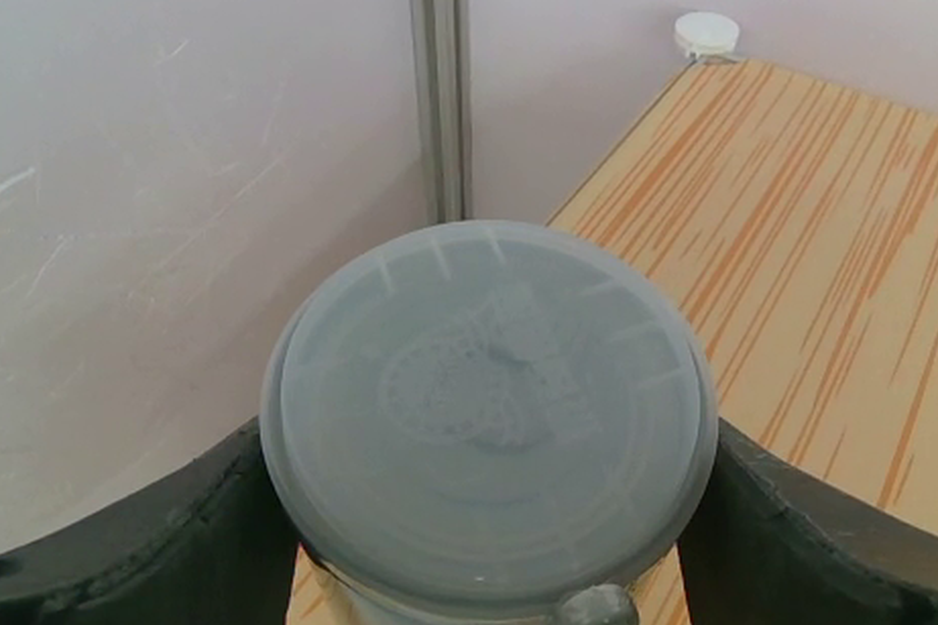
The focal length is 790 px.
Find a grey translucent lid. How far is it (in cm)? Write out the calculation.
Pixel: (487, 410)
Opposite edges: (281, 499), (690, 340)
Apparent size = √((690 - 281)² + (499 - 340)²) = 439 px
Physical size ≈ 6.3 cm
Depth = focal length × physical size / apparent size = 790 × 6.3 / 439 = 11.3 cm
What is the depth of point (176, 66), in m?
0.390
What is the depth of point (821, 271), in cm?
33.3
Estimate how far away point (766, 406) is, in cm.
28.8
